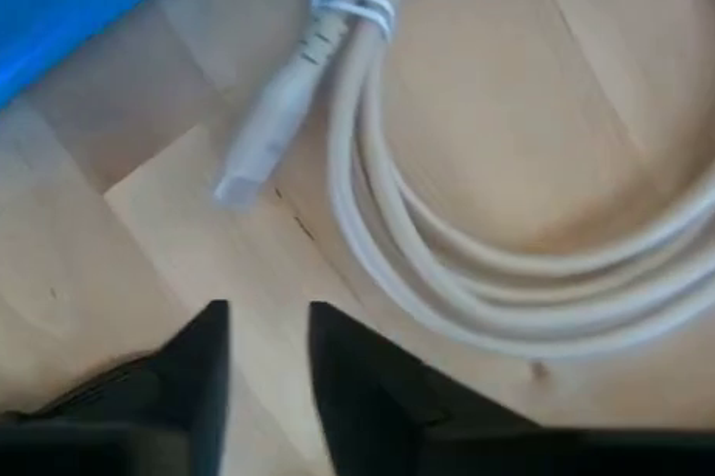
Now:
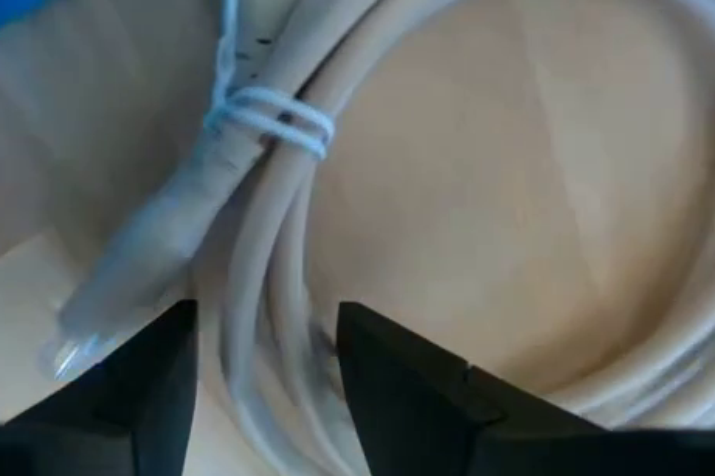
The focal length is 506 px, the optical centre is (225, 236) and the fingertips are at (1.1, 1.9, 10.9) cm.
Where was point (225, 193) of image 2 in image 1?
[324, 61]
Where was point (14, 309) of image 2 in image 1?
[181, 183]
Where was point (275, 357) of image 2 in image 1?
[369, 196]
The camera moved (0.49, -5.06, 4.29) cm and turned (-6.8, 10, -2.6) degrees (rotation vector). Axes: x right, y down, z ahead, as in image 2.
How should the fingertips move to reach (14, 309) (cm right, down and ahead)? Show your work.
Match in image 1: (181, 183)
Lens distortion: small
Without the rotation = (181, 183) rotated by (6.8, -10, 2.6) degrees = (92, 114)
Shift in y = 114 - 309 = -195 px
Pixels from centre = 114 - 236 = -122 px
Depth = (focal length × move down - pixels from centre × move ahead) / shift = (506 × (-5.06) - (-122) × 4.29) / (-195) = (-2560.36 - (-523.38)) / (-195) = -2036.98 / (-195) = 10.4 cm
Right of the camera = (x - centre x) × depth / focal length = (14 - 225) × 10.4 / 506 = -4.3 cm
Down from the camera = (y - centre y) × depth / focal length = (309 - 236) × 10.4 / 506 = 1.5 cm
Offset = (right, down, depth) - fingertips = (-4.3, 1.5, 10.4) - (1.1, 1.9, 10.9) = (-5.4, -0.4, -0.5) cm
Between the fingers? no
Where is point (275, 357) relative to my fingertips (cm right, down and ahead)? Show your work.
Match in image 1: (369, 196)
Lens distortion: small
Without the rotation = (369, 196) rotated by (6.8, -10, 2.6) degrees = (282, 142)
Shift in y = 142 - 357 = -215 px
Pixels from centre = 142 - 236 = -94 px
Depth = (focal length × move down - pixels from centre × move ahead) / shift = (506 × (-5.06) - (-94) × 4.29) / (-215) = (-2560.36 - (-403.26)) / (-215) = -2157.1 / (-215) = 10.0 cm
Right of the camera = (x - centre x) × depth / focal length = (275 - 225) × 10.0 / 506 = 1.0 cm
Down from the camera = (y - centre y) × depth / focal length = (357 - 236) × 10.0 / 506 = 2.4 cm
Offset = (right, down, depth) - fingertips = (1.0, 2.4, 10.0) - (1.1, 1.9, 10.9) = (-0.1, 0.5, -0.9) cm
Between the fingers? yes
